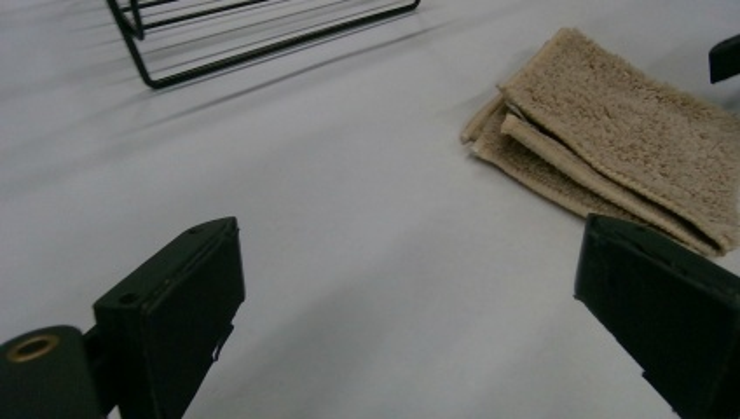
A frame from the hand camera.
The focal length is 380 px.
Between the towel at (x=609, y=149) and pixel (x=498, y=27), the one more in the foreground is the towel at (x=609, y=149).
Pixel (x=487, y=102) is at a depth of 23 cm.
As for pixel (x=520, y=205) and pixel (x=110, y=337), the farther away is pixel (x=520, y=205).
